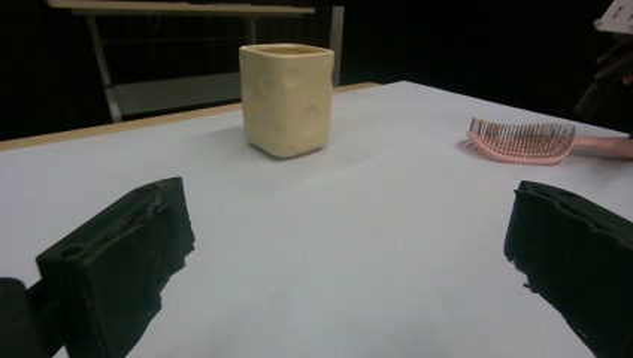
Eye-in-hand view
what's the real distance point x=451, y=73 to point x=396, y=103
Answer in a sentence.
A string stretched from point x=451, y=73 to point x=396, y=103 would measure 90.8 cm.

Hey, which is nearer the camera, point x=396, y=103 or point x=569, y=111? Answer in a sentence.
Depth-wise, of point x=396, y=103 and point x=569, y=111, the nearer is point x=396, y=103.

Let me know the depth of point x=153, y=296. Answer in a sentence.
The picture puts point x=153, y=296 at a depth of 7.2 cm.

Identify the one closer to the camera: point x=451, y=73 or point x=418, y=231. Answer in a sentence.
Looking at point x=451, y=73 and point x=418, y=231, the camera sits closer to point x=418, y=231.

Can you tell how far point x=462, y=248 is from the camera? Answer in a sentence.
The z-distance from the camera to point x=462, y=248 is 24.1 cm.

the depth at point x=133, y=48? Answer in a sentence.
Seen from the camera, point x=133, y=48 lies at a depth of 161.7 cm.

Estimate the true distance between point x=418, y=231 and point x=462, y=248. Tell me briefly.
Straight-line distance, point x=418, y=231 to point x=462, y=248: 3.3 cm.

